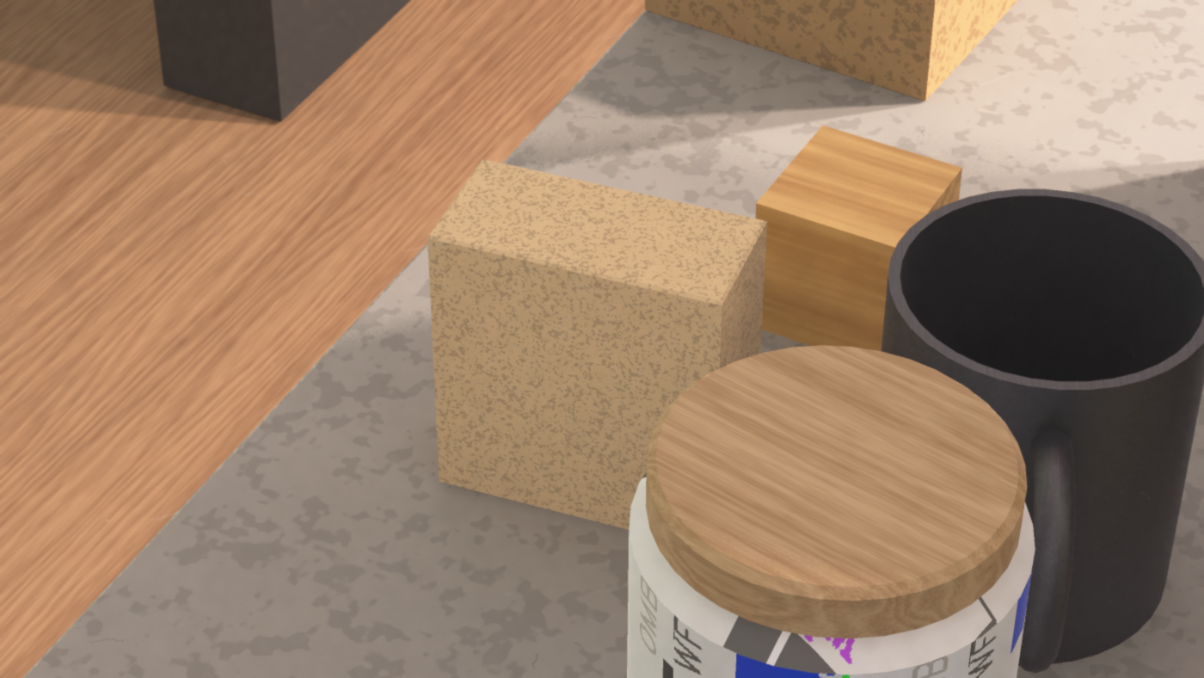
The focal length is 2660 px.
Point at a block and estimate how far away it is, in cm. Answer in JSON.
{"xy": [842, 235], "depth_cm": 75.9}
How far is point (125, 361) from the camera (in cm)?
176.8
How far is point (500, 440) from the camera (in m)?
0.722
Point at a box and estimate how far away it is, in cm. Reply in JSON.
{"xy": [578, 330], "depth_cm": 68.8}
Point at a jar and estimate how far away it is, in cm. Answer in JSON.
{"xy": [829, 526], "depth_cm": 56.0}
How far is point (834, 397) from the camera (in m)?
0.592
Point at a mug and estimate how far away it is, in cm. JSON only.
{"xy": [1074, 440], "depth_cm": 63.9}
